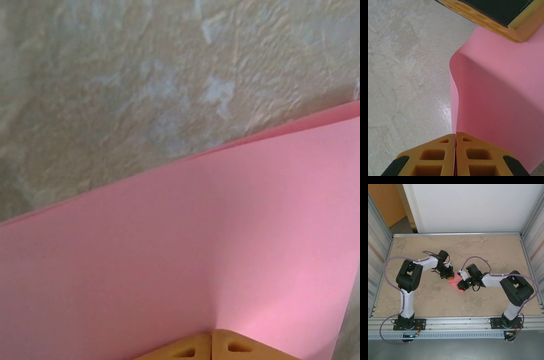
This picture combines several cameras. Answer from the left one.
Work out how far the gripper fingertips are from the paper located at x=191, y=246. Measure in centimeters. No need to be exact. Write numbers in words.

Four centimetres

